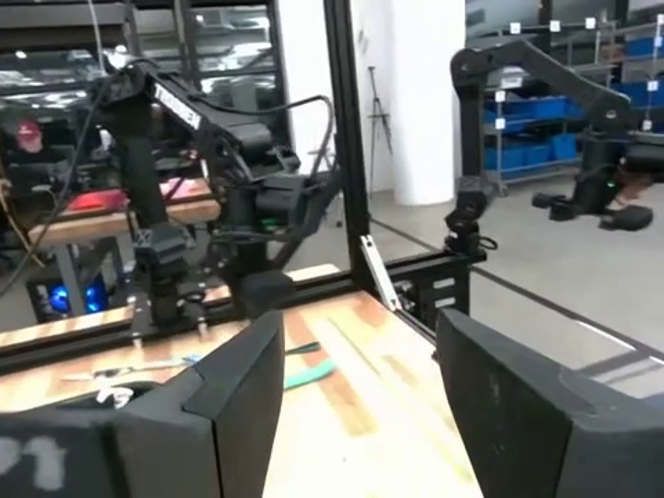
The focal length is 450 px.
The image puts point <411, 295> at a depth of 0.90 metres.
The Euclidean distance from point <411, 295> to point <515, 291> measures 2.07 metres.
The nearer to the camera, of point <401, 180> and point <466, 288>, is point <466, 288>.
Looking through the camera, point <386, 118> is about 4.95 metres away.
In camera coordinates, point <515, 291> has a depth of 2.74 metres.
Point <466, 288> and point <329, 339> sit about 0.38 metres from each other.
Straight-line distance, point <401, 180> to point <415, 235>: 1.22 metres.
